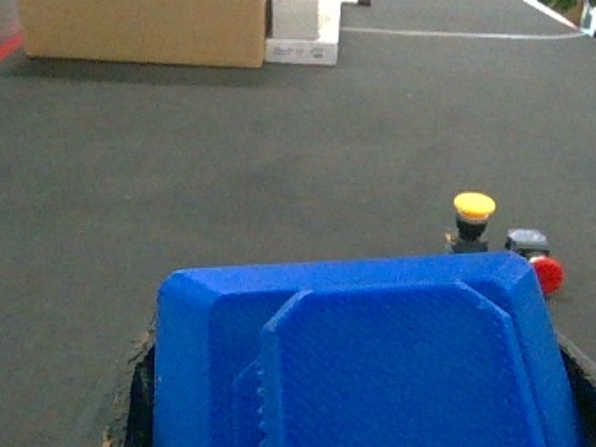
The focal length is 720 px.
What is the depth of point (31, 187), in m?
0.877
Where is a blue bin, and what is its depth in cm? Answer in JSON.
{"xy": [366, 421], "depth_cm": 7.2}
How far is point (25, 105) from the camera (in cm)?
114.3
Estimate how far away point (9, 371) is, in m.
0.573
